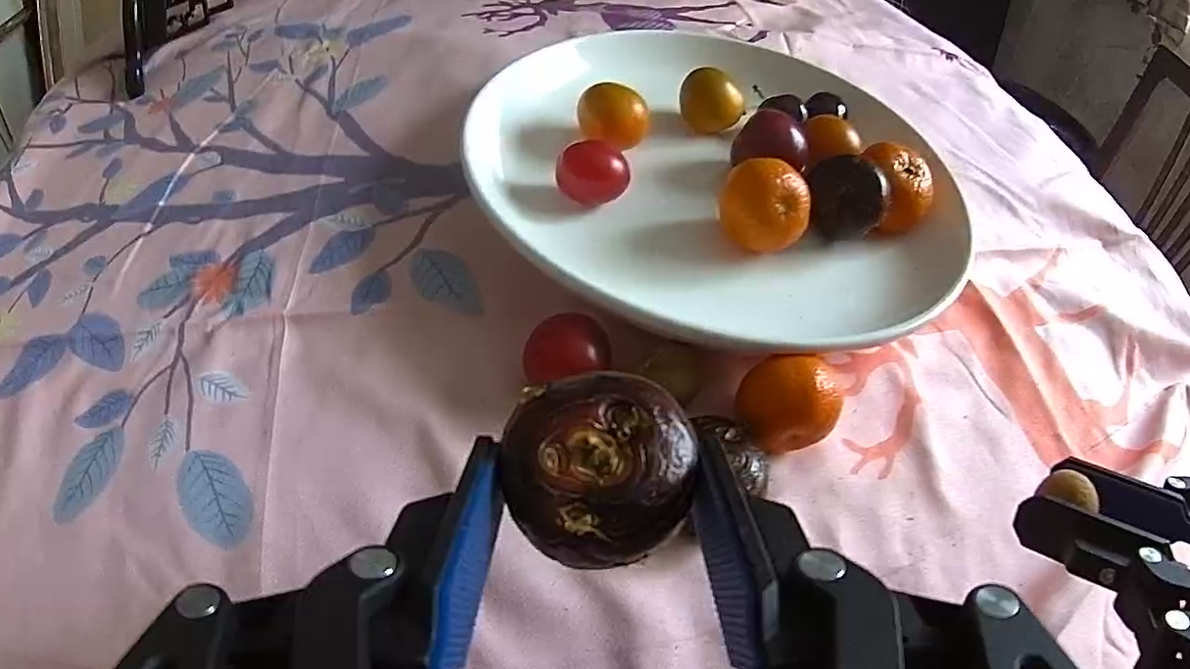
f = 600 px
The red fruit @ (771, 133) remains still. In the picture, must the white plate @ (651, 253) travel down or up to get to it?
Up
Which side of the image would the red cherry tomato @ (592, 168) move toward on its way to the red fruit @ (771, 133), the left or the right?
Right
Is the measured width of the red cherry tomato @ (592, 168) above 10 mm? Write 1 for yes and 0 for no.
1
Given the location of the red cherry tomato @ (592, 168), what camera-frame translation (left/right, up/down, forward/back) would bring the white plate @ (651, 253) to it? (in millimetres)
Left 26 mm; up 37 mm; forward 1 mm
